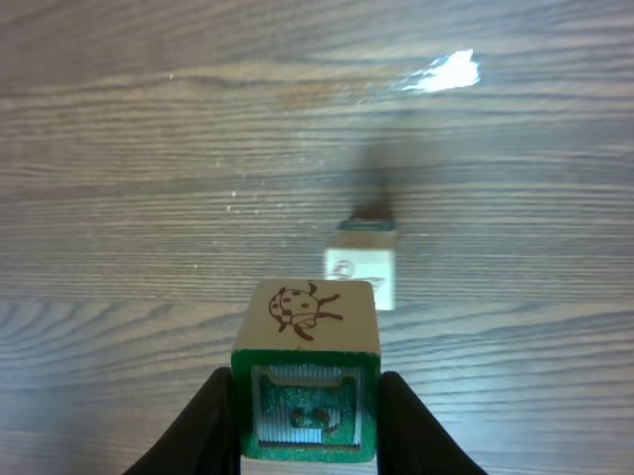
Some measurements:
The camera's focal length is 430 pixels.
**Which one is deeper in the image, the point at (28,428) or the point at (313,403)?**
the point at (28,428)

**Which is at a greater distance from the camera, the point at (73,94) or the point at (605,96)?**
the point at (73,94)

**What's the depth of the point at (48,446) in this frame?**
38.4cm

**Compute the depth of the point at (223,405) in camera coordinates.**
7.5cm

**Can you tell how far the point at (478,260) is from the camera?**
27.1cm

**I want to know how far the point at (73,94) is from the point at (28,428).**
29.7cm

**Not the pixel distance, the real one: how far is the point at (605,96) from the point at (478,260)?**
11.6cm

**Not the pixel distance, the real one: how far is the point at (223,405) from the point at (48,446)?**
41.4cm

